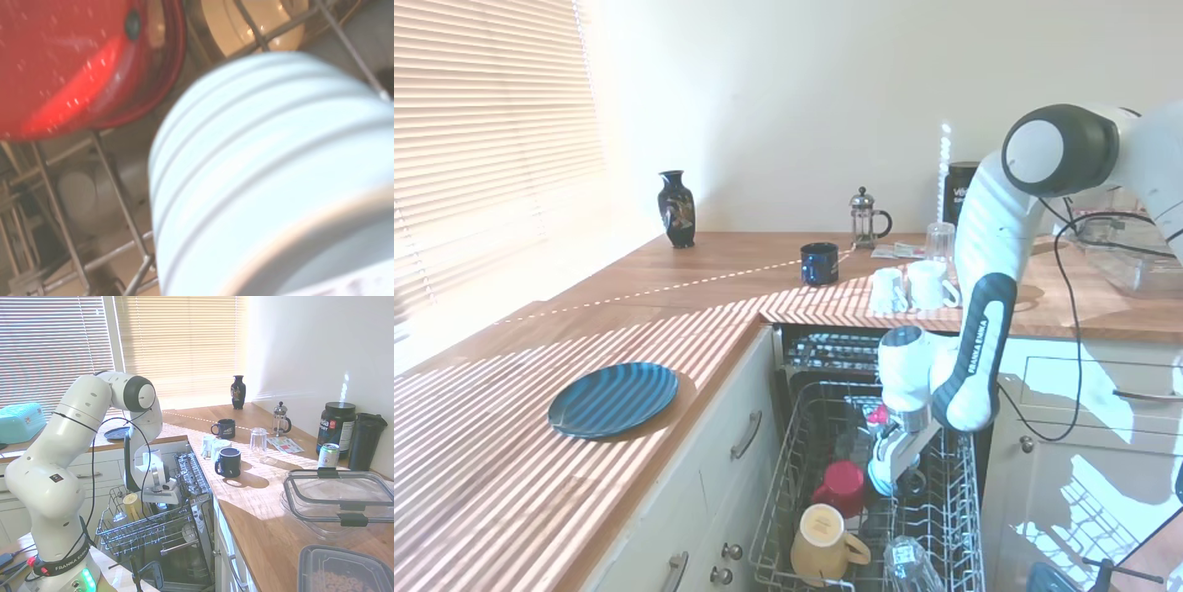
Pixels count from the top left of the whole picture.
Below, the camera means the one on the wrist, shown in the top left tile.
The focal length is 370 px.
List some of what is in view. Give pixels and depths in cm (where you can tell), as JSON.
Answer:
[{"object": "mug cup", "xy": [265, 172]}, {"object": "red cup", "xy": [74, 61], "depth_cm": 10.5}]

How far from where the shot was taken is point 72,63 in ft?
0.344

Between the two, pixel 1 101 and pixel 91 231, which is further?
pixel 91 231

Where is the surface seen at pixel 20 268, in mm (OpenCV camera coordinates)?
(-91, 59, 186)

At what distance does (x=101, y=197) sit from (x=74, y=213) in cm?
1.6

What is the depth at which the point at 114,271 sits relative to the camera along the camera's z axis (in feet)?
0.637

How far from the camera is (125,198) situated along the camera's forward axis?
0.184 m

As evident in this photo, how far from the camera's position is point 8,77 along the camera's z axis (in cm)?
10.6

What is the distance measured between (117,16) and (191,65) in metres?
0.085

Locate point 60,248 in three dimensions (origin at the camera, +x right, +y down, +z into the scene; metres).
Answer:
(-0.076, 0.052, 0.197)

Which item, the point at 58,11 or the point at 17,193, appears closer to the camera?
the point at 58,11

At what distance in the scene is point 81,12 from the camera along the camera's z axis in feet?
0.338

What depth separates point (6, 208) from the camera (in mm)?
191

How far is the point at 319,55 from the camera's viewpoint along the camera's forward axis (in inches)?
6.94

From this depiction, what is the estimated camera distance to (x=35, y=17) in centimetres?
10.4

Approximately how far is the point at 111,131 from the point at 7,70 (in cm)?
8.6

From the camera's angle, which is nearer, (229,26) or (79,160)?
(79,160)
